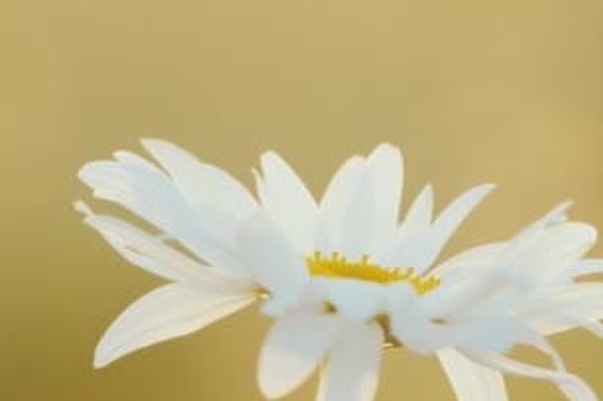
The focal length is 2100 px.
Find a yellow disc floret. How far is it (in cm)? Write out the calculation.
Location: (366, 272)
Edges: (307, 262), (438, 284)
Size in pixels = sqrt((438 - 307)**2 + (284 - 262)**2) = 133 px
Actual size ~ 1.3 cm
Depth = focal length * actual size / size in pixels = 2100 * 1.3 / 133 = 20.5 cm
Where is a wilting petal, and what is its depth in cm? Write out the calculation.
Location: (165, 319)
Edges: (95, 350), (254, 293)
Size in pixels = sqrt((254 - 95)**2 + (350 - 293)**2) = 169 px
Actual size ~ 1.5 cm
Depth = focal length * actual size / size in pixels = 2100 * 1.5 / 169 = 18.6 cm
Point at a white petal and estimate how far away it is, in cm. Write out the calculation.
Location: (154, 252)
Edges: (75, 207), (246, 287)
Size in pixels = sqrt((246 - 75)**2 + (287 - 207)**2) = 189 px
Actual size ~ 1.6 cm
Depth = focal length * actual size / size in pixels = 2100 * 1.6 / 189 = 17.8 cm
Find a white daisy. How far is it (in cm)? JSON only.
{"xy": [352, 282], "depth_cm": 17.4}
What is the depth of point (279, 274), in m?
0.173
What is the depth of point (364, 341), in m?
0.172
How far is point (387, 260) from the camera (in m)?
0.207
